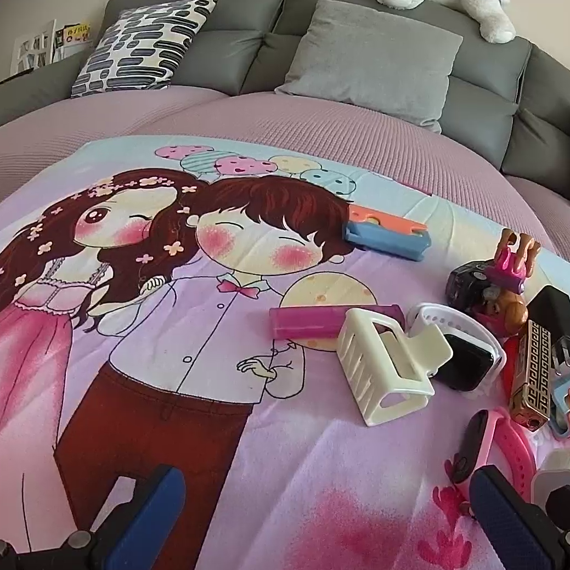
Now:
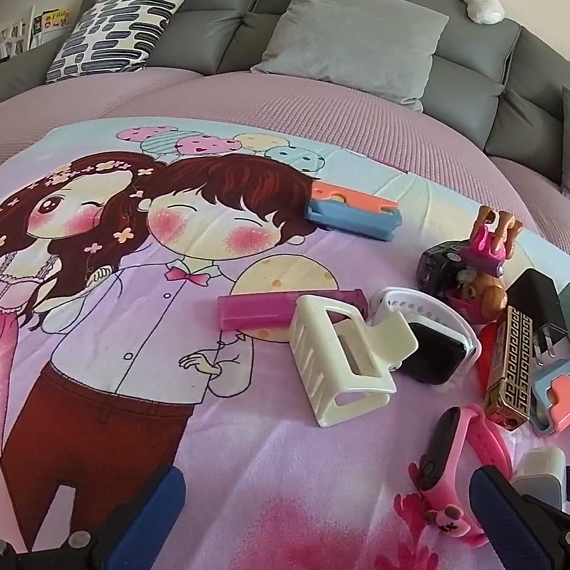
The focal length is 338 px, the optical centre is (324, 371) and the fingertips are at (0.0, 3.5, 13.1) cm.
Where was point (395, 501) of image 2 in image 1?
[433, 492]
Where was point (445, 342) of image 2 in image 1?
[474, 351]
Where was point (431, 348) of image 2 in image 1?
[461, 358]
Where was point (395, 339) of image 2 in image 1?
[432, 348]
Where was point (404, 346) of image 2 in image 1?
[440, 354]
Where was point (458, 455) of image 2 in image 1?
[486, 453]
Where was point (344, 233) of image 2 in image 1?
[379, 254]
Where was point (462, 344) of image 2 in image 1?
[490, 354]
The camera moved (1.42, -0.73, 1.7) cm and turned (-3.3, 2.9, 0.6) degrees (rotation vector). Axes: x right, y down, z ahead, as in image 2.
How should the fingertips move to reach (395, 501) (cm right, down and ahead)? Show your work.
Same point in image 1: (433, 492)
Lens distortion: significant, but it mostly cancels in the depth
Corrected for the turn = (433, 492) rotated by (3.3, -2.9, -0.6) degrees = (414, 468)
Disparity in y = 468 - 501 = -33 px
Pixels from centre = 468 - 371 = 97 px
Depth = (focal length * move down - pixels from centre * move ahead) / disparity = (338 * (-0.73) - 97 * 1.7) / (-33) = (-246.74 - 164.9) / (-33) = -411.64 / (-33) = 12.5 cm
Right of the camera: about 2.8 cm
Down from the camera: about 5.1 cm
Offset = (right, down, depth) - fingertips = (2.8, 5.1, 12.5) - (0.0, 3.5, 13.1) = (2.8, 1.6, -0.6) cm
Between the fingers? maybe
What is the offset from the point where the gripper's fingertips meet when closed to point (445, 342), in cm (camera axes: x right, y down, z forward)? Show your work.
Same point in image 1: (474, 351)
Lens distortion: small
Corrected for the turn = (474, 351) rotated by (3.3, -2.9, -0.6) degrees = (454, 331)
Disparity in y = 331 - 342 = -11 px
Pixels from centre = 331 - 371 = -40 px
Depth = (focal length * move down - pixels from centre * move ahead) / disparity = (338 * (-0.73) - (-40) * 1.7) / (-11) = (-246.74 - (-68)) / (-11) = -178.74 / (-11) = 16.2 cm
Right of the camera: about 6.1 cm
Down from the camera: about -1.5 cm
Offset = (right, down, depth) - fingertips = (6.1, -1.5, 16.2) - (0.0, 3.5, 13.1) = (6.1, -5.0, 3.1) cm
Between the fingers? no
